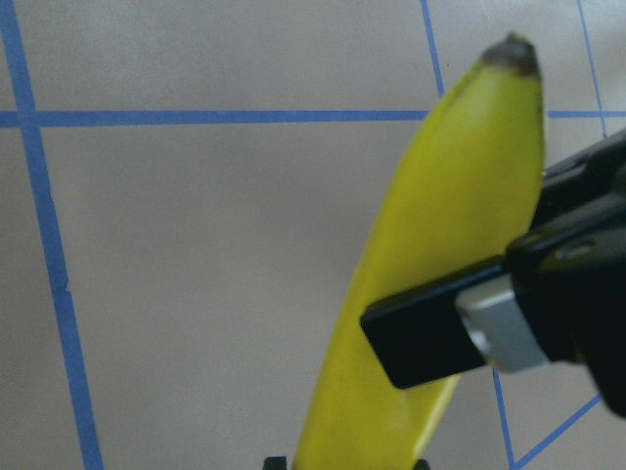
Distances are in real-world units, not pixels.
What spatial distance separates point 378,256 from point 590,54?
0.791 meters

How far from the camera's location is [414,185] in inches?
4.72

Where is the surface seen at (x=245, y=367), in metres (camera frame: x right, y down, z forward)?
(-0.049, 0.096, 0.334)

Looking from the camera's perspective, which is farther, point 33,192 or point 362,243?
point 362,243

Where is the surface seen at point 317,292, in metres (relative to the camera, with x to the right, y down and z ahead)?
(0.004, 0.046, 0.377)

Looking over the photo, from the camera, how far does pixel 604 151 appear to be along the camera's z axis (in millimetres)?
124

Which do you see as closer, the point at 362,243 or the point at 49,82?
the point at 49,82

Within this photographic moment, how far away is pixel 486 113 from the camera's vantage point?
0.113 metres

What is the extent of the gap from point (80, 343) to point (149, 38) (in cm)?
20.9

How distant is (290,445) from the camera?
0.349 meters

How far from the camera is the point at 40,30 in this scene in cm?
27.8

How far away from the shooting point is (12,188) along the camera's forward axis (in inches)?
10.30

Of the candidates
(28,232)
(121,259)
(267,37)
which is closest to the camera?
(28,232)

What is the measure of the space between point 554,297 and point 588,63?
79.9 centimetres

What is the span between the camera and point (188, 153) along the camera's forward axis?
1.066ft

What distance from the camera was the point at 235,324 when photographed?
0.333 meters

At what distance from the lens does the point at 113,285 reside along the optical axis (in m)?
0.288

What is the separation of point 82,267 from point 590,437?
65.5 cm

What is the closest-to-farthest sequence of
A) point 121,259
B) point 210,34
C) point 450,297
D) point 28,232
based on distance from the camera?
point 450,297, point 28,232, point 121,259, point 210,34

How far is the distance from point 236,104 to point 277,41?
7.3 centimetres

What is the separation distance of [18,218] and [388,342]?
24.3 centimetres

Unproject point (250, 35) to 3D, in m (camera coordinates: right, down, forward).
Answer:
(-0.050, -0.161, 0.364)

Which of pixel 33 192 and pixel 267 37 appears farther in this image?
pixel 267 37
